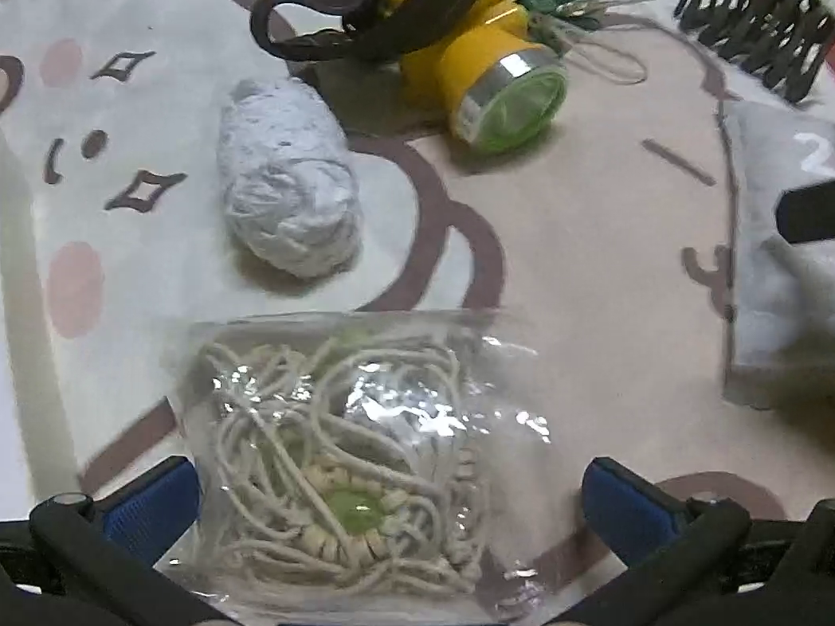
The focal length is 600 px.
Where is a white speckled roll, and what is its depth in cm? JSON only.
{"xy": [288, 180], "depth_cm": 18.1}
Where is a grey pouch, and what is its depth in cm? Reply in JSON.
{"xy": [815, 313], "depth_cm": 18.2}
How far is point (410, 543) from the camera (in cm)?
13.9
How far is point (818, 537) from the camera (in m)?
0.071
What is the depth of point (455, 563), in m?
0.143
